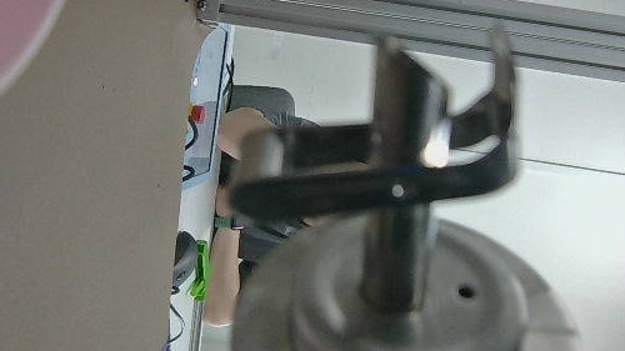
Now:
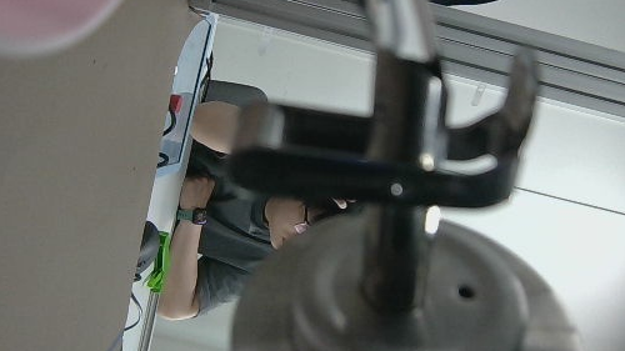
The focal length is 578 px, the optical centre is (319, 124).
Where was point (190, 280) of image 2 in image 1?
[233, 286]
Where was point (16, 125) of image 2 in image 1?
[29, 160]
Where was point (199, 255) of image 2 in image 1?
[239, 260]
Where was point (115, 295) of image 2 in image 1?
[153, 311]
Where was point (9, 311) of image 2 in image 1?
[43, 342]
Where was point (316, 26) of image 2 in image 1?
[327, 26]
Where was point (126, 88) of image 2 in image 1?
[141, 107]
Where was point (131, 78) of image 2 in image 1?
[145, 97]
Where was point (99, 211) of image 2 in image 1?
[126, 232]
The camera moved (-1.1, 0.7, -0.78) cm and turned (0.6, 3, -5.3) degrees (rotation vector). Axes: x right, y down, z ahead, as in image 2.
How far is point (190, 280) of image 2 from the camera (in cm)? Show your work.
Same point in image 1: (233, 286)
Lens distortion: small
Corrected for the turn = (233, 286) rotated by (-0.6, -3, 5.3) degrees = (186, 284)
Shift in x = 186 - 190 = -4 px, too small to triangulate
Estimated depth ≈ 135.4 cm
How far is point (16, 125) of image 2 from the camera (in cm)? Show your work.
Same point in image 1: (29, 160)
Lens distortion: small
Corrected for the turn = (29, 160) rotated by (-0.6, -3, 5.3) degrees = (-13, 138)
Shift in x = -13 - 16 = -29 px
Pixels from centre = -13 - 319 = -332 px
Depth = (focal length × move right - pixels from centre × move ahead) / shift = (578 × (-1.1) - (-332) × (-0.78)) / (-29) = (-635.8 - 258.96) / (-29) = -894.76 / (-29) = 30.9 cm
